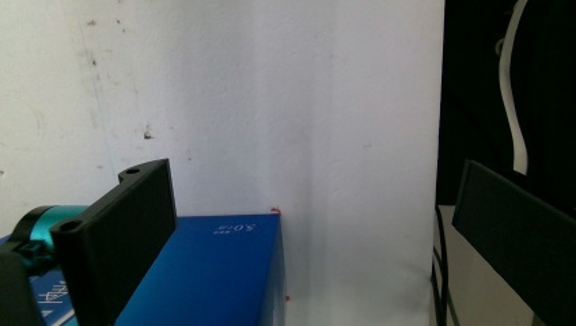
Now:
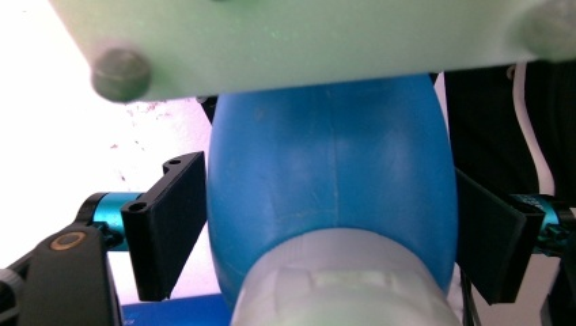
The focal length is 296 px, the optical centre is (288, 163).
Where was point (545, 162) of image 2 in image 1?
[522, 136]
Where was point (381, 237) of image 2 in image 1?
out of view
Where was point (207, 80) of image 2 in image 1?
moved
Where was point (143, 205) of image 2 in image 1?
on the gripper
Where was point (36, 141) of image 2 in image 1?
out of view
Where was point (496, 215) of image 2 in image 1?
on the gripper
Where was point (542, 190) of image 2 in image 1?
[516, 167]
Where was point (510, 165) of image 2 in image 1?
[489, 135]
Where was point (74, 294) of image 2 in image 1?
on the gripper
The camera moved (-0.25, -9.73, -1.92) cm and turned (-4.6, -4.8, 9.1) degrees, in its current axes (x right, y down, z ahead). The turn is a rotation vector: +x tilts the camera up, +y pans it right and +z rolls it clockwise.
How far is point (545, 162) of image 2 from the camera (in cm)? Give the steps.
Match in image 1: (522, 136)
Lens distortion: small
Without the rotation = (522, 136) rotated by (4.6, 4.8, -9.1) degrees = (560, 67)
Shift in y = 67 − 162 = -95 px
Pixels from centre = 67 − 163 = -96 px
Depth = (focal length × move down − pixels from centre × move ahead) / shift = (296 × (-9.73) − (-96) × (-1.92)) / (-95) = (-2880.08 − 184.32) / (-95) = -3064.4 / (-95) = 32.3 cm
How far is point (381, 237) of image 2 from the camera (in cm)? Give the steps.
Match in image 1: out of view, so can't triangulate
Estimated depth ≈ 6.0 cm
